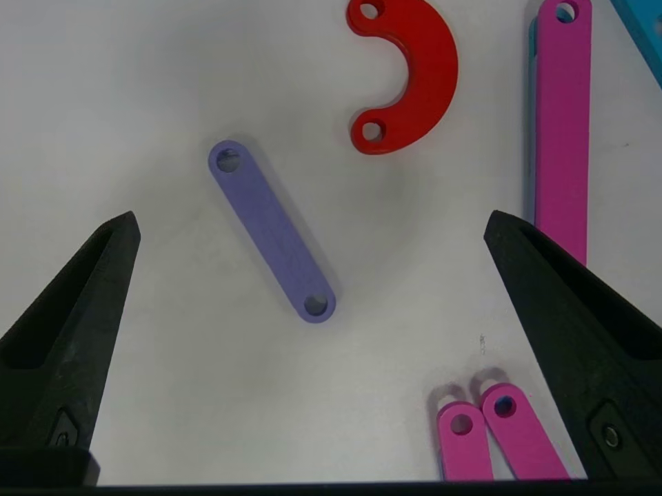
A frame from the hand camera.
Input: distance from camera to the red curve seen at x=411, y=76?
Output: Roughly 192 mm from the viewpoint.
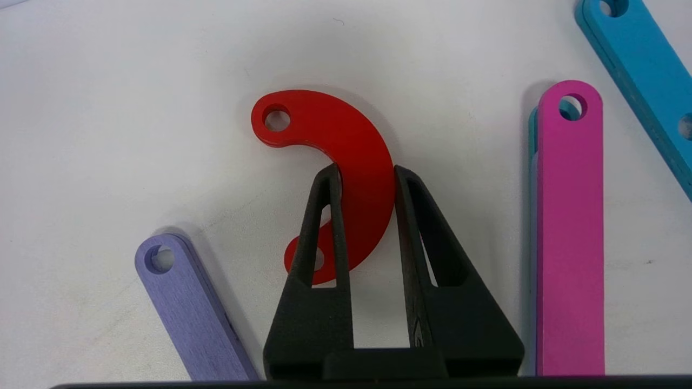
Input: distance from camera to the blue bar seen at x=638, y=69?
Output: Roughly 120 mm from the viewpoint.
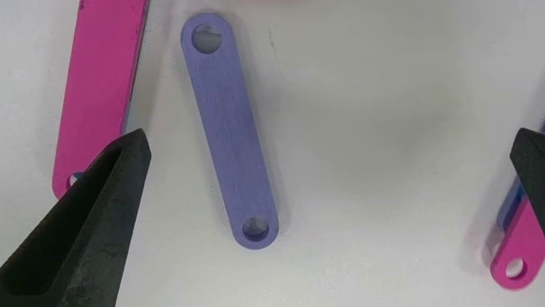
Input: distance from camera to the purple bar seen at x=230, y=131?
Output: Roughly 170 mm from the viewpoint.
